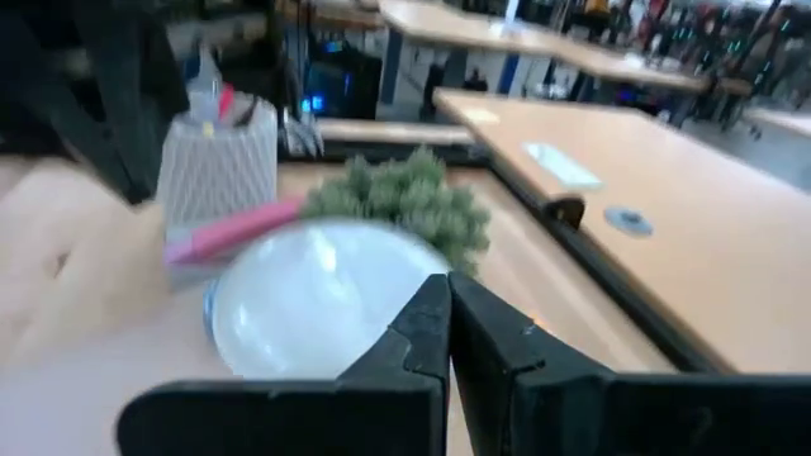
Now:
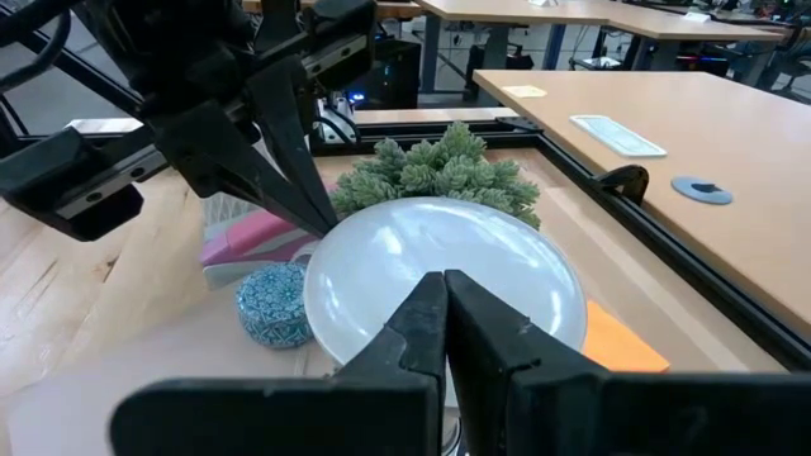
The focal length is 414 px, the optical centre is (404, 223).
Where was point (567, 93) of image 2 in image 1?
[519, 121]
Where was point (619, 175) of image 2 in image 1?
[560, 203]
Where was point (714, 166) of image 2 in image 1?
[642, 200]
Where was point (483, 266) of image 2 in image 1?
hidden
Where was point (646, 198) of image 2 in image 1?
[582, 224]
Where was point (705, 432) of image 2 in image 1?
on the gripper
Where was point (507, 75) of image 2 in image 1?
[465, 100]
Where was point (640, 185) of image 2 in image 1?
[578, 213]
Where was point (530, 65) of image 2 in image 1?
[485, 88]
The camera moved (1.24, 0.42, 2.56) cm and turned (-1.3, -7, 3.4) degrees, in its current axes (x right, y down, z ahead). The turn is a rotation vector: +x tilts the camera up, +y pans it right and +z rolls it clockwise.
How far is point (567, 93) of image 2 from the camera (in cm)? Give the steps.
In image 1: (519, 121)
Lens distortion: small
With the camera's turn undone = (519, 121) rotated by (1.3, 7, -3.4) degrees = (570, 98)
Shift in y = 98 - 93 = 5 px, too small to triangulate
Estimated depth ~ 92.0 cm
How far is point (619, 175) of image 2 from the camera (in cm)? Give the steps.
In image 1: (560, 203)
Lens distortion: small
With the camera's turn undone = (560, 203) rotated by (1.3, 7, -3.4) degrees = (619, 181)
Shift in y = 181 - 175 = 6 px, too small to triangulate
Estimated depth ~ 50.2 cm
